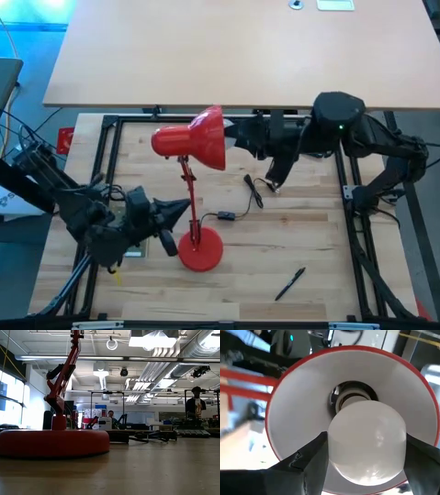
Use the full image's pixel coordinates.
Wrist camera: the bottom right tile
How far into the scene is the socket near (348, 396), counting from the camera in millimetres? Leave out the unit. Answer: 136
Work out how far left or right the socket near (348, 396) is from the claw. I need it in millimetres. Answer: left: 12
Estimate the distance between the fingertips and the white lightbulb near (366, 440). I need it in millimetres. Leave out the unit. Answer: 18
